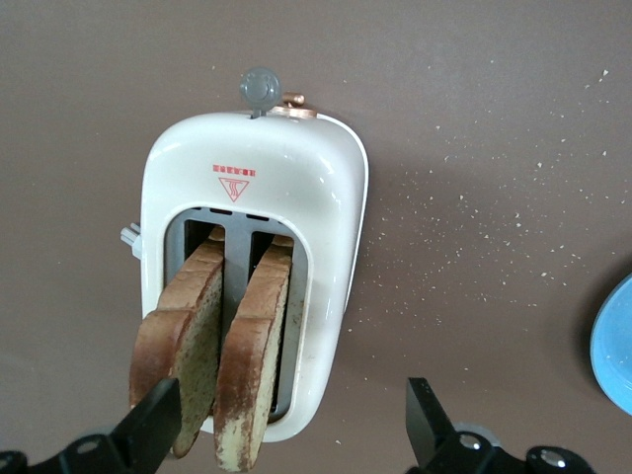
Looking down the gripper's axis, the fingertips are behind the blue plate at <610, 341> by 192 mm.
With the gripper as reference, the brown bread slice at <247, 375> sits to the left.
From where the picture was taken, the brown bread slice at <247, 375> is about 166 mm away.
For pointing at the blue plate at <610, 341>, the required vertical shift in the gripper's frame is down.
